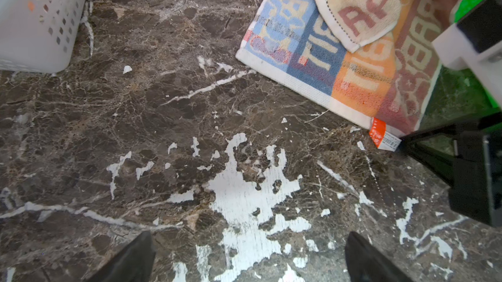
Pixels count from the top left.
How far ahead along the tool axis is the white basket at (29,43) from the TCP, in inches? 4.4 in
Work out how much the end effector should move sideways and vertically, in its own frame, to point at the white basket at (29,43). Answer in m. 0.173 m left; 0.075 m up
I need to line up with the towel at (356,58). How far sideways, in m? 0.146 m right
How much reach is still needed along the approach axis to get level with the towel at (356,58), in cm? 20.9 cm
